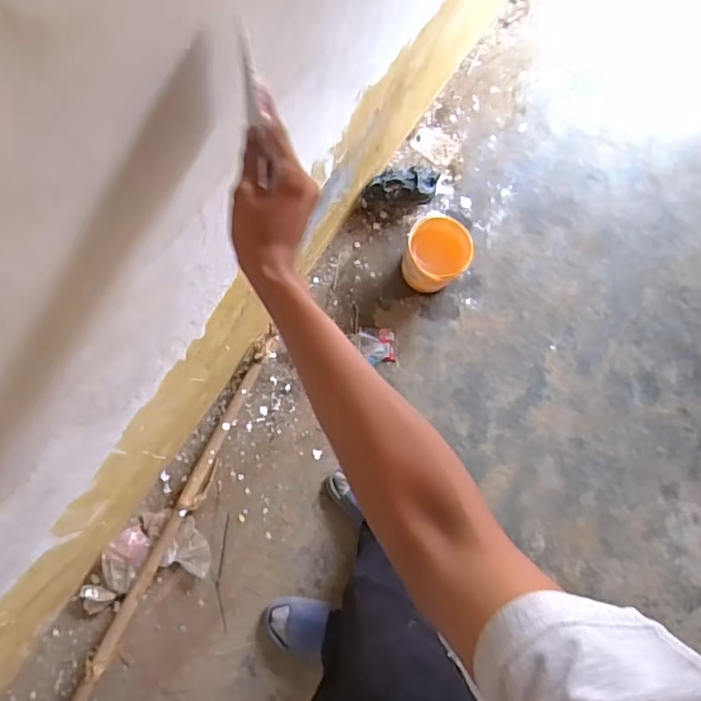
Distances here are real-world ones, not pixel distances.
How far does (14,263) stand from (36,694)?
4.126ft

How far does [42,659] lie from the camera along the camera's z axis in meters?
1.261

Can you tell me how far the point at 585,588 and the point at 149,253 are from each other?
1310 mm

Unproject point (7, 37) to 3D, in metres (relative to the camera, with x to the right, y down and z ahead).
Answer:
(-0.192, -0.175, 0.312)

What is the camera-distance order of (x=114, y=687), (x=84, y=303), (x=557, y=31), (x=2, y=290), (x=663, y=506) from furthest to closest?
(x=557, y=31) → (x=663, y=506) → (x=114, y=687) → (x=84, y=303) → (x=2, y=290)

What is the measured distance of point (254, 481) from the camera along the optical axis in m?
1.373

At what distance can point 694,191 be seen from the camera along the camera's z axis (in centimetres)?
153.7

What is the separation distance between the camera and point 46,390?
1.966 feet

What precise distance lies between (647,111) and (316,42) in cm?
130.1

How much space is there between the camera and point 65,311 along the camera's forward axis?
21.14 inches

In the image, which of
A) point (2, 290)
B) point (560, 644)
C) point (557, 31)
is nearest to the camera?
point (560, 644)

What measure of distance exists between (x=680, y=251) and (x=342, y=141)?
1062 millimetres

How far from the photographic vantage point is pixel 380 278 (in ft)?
4.893

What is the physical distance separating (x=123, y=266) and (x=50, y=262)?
118 millimetres

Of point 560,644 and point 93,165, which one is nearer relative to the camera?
point 560,644

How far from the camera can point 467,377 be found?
56.97 inches

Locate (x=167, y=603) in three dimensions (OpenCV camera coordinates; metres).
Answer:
(-0.428, 0.592, 1.302)

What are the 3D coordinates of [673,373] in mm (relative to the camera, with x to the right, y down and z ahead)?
(840, 60, 1448)

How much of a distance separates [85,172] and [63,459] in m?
0.451

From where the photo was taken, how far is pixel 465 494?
0.375 metres

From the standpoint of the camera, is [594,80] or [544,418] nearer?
[544,418]

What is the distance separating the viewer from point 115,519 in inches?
47.64
